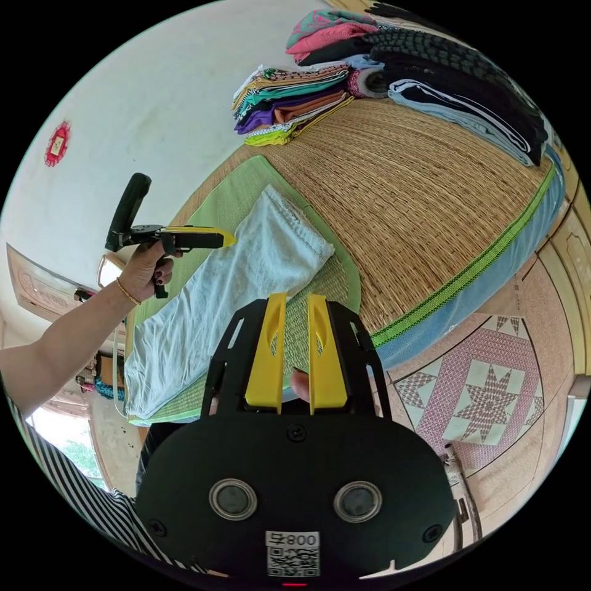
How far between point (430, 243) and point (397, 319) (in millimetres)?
120

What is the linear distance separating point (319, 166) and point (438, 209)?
31.6 cm

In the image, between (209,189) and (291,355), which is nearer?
(291,355)

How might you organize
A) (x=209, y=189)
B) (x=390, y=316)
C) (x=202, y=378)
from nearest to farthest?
(x=390, y=316) < (x=202, y=378) < (x=209, y=189)

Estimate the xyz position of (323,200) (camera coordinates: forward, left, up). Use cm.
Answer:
(32.9, -5.4, 20.9)

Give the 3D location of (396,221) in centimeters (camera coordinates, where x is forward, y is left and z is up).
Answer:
(23.3, -15.7, 12.4)

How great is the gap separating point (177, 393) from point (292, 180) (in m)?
0.694

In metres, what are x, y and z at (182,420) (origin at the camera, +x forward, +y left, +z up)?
(0.366, 0.339, -0.353)

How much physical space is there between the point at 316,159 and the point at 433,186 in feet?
1.049

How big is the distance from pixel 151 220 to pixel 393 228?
59.49 inches

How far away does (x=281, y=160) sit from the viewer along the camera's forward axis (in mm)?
484

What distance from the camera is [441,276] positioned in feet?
0.585

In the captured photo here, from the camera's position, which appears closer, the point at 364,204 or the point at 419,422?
the point at 364,204

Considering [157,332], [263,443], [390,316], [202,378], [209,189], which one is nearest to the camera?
[263,443]

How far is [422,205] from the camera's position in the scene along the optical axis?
21.0 cm

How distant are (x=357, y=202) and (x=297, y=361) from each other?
0.299 m

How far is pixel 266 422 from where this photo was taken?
0.047 meters

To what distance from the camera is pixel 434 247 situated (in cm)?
18.9

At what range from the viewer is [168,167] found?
0.715 meters

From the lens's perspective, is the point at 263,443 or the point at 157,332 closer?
the point at 263,443

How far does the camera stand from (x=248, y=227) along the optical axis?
1.332 ft

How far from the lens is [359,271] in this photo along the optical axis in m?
0.252

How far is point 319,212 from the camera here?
326mm
